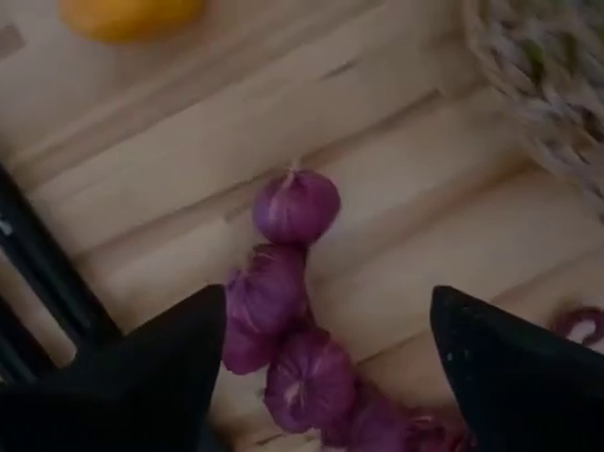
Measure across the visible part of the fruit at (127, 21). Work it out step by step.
True size ≈ 6.0 cm
Edges: (63, 21), (191, 21)
Size in pixels = 191 − 63 = 128 px
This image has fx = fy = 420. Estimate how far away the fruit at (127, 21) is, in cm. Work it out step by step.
Distance from the camera = focal length × true size ÷ size in pixels = 420 × 6.0 ÷ 128 = 19.7 cm
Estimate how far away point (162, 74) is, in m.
0.236
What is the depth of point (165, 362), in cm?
6.7
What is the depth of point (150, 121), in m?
0.243
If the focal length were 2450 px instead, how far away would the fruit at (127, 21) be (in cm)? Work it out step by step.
Distance from the camera = focal length × true size ÷ size in pixels = 2450 × 6.0 ÷ 128 = 114.8 cm
